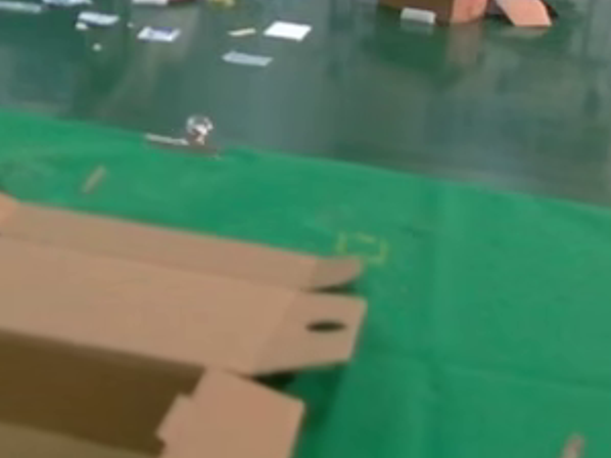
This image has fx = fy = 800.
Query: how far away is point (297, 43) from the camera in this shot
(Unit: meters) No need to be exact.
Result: 3.51 m
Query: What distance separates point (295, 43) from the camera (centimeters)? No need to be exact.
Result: 351 cm
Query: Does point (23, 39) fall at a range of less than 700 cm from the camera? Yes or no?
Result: yes
